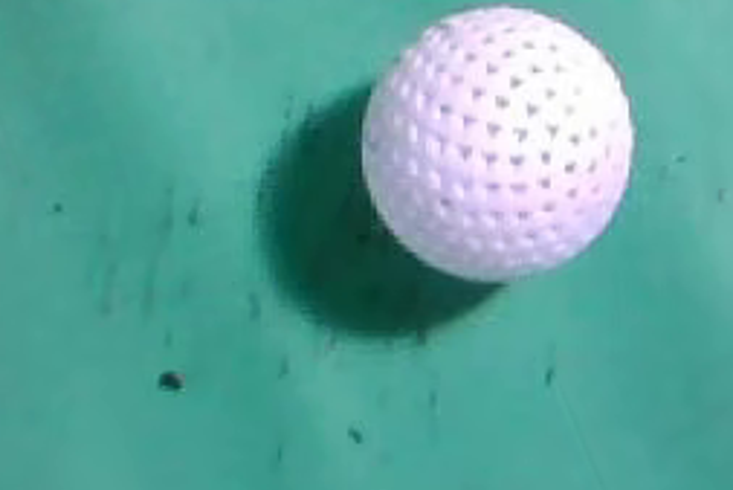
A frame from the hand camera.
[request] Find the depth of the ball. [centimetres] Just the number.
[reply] 20.2
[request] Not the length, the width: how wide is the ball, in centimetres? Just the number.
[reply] 4.1
